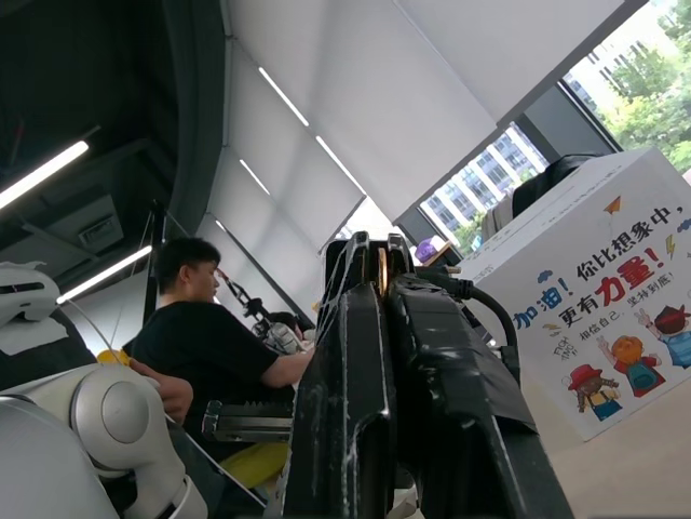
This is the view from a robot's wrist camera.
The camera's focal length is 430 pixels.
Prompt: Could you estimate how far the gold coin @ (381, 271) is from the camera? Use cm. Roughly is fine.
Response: approximately 10 centimeters

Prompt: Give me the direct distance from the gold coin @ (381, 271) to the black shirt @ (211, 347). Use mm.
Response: approximately 929 millimeters

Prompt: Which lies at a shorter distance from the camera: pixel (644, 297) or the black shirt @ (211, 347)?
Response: pixel (644, 297)

